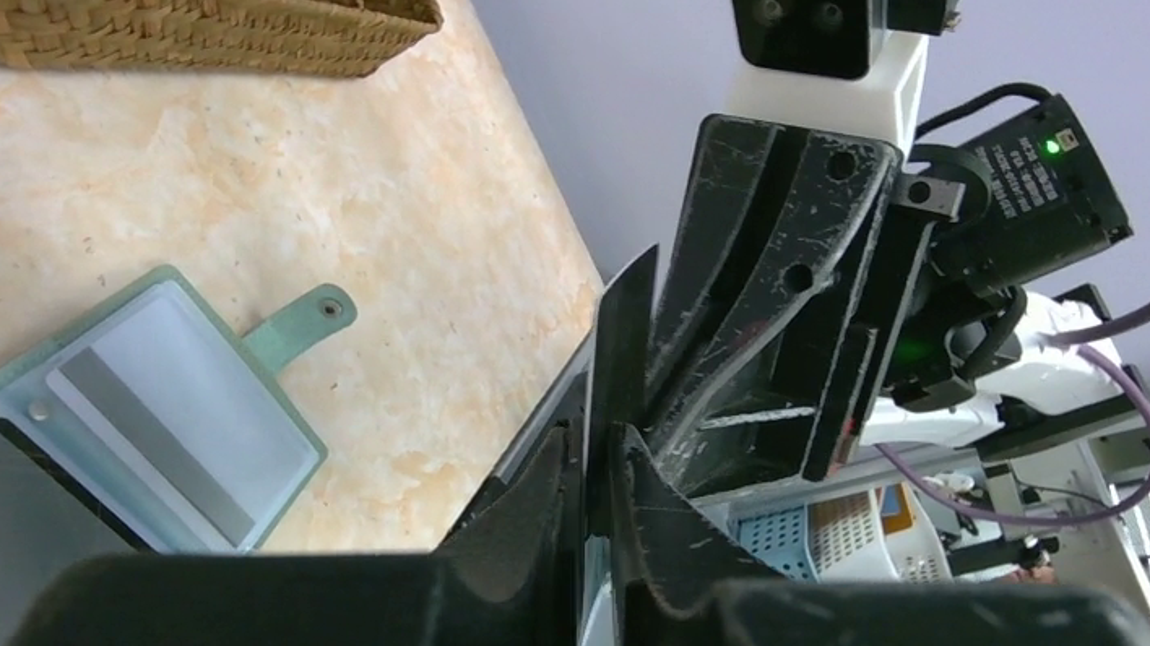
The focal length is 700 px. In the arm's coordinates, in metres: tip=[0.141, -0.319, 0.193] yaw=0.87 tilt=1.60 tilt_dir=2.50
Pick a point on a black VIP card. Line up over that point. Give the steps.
Black VIP card: pixel (2, 521)
Spot straight below the gripper: (94, 616)
Error right in the image ≈ -0.039 m
Error up in the image ≈ 0.010 m
Image right, in the arm's axes = (cos(yaw), sin(yaw)) = (cos(0.87), sin(0.87)) = (0.645, 0.764)
Image up, in the arm's axes = (-sin(yaw), cos(yaw)) = (-0.764, 0.645)
Move = error right × image right + error up × image up = -0.039 × (0.645, 0.764) + 0.010 × (-0.764, 0.645) = (-0.033, -0.023) m
Goal = tip + move = (0.141, -0.319) + (-0.033, -0.023) = (0.108, -0.342) m
Length of the move = √((-0.033)² + (-0.023)²) = 0.040 m
Lined up to begin with (within 0.02 m)? 0.040 ≥ 0.02, so no
